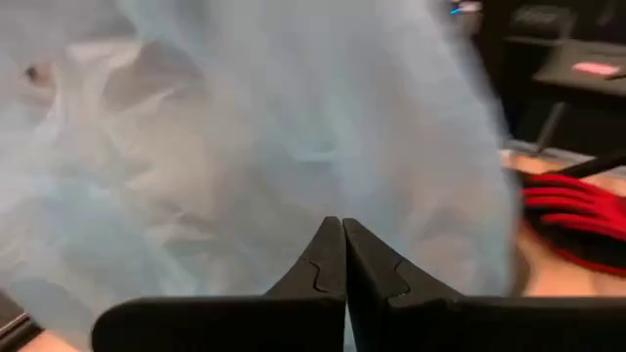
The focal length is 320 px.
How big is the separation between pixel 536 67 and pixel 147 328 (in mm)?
948

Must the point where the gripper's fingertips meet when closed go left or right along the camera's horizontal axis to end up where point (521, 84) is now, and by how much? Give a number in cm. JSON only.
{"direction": "right", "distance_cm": 49.8}

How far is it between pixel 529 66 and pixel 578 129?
5.581ft

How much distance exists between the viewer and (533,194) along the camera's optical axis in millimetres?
518

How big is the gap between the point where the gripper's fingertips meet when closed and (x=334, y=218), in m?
0.009

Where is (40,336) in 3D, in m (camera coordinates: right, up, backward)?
(-0.312, -0.178, -0.356)

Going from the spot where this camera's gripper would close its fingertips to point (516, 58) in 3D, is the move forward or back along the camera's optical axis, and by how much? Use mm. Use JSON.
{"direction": "forward", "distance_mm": 660}

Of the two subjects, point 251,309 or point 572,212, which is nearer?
point 251,309

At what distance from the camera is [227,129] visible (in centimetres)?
15.7

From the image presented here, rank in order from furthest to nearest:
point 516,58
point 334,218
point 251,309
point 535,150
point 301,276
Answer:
point 535,150, point 516,58, point 334,218, point 301,276, point 251,309

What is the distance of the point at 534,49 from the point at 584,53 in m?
0.279

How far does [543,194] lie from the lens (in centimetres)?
51.2

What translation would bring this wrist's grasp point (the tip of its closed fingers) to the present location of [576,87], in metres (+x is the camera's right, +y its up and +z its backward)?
(0.584, 0.228, -0.604)

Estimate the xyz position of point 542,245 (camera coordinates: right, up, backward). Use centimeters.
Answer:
(35.7, -10.5, -49.4)

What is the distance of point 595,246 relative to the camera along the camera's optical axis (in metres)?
0.456

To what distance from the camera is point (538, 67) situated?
75.4cm

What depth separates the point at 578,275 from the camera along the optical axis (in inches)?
17.70

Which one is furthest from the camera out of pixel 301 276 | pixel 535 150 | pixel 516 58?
pixel 535 150

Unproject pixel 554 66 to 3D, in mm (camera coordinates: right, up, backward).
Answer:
(601, 286, -789)

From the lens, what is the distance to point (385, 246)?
0.264 feet

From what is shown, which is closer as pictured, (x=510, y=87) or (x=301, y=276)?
(x=301, y=276)

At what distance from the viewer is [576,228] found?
46.0cm

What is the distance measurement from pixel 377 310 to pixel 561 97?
908mm

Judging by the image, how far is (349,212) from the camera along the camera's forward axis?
16.3cm

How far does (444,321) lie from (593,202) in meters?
0.605

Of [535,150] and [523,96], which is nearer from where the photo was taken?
[523,96]
